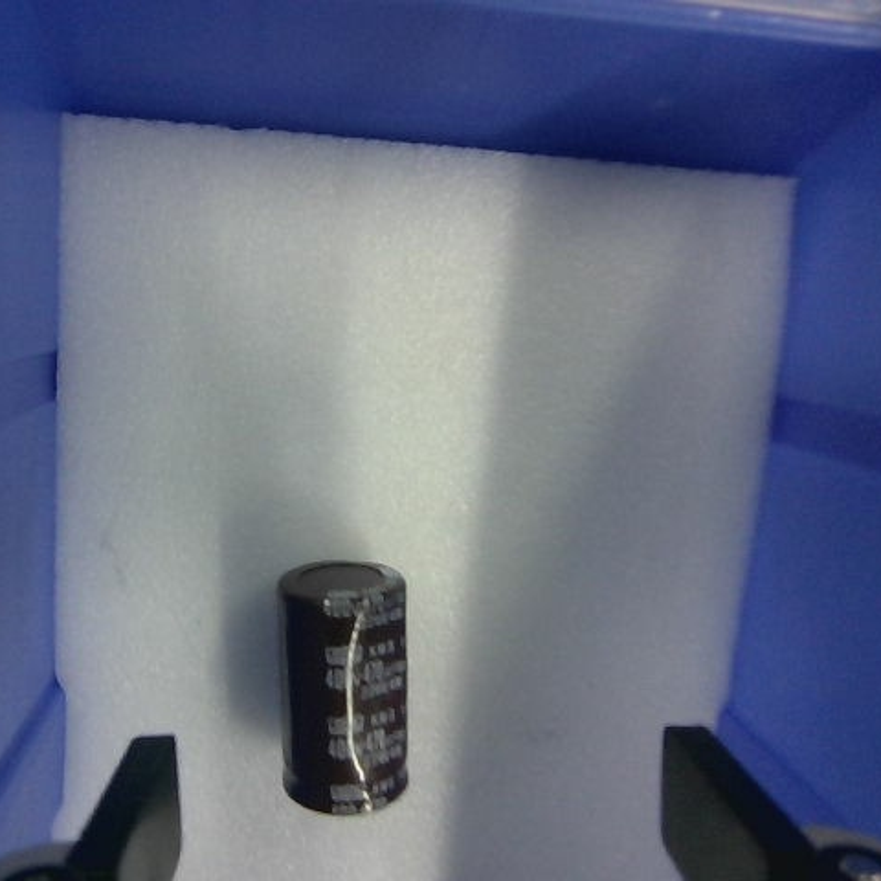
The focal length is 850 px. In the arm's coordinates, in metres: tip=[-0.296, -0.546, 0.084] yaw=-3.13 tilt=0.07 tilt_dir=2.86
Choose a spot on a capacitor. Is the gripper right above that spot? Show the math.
Capacitor: pixel (344, 650)
Where the gripper would land: (392, 672)
Offset right in the image ~ -0.012 m
Offset up in the image ~ 0.007 m
Image right, in the arm's axes = (cos(yaw), sin(yaw)) = (cos(-3.13), sin(-3.13)) = (-1.000, -0.012)
Image up, in the arm's axes = (-sin(yaw), cos(yaw)) = (0.012, -1.000)
Move = offset right * image right + offset up * image up = -0.012 * (-1.000, -0.012) + 0.007 * (0.012, -1.000) = (0.012, -0.007) m
Target = tip + move = (-0.296, -0.546) + (0.012, -0.007) = (-0.284, -0.553) m
Distance to move = sqrt(0.012**2 + (-0.007)**2) = 0.014 m
Lined up (within 0.02 m)? 0.014 < 0.02, so yes
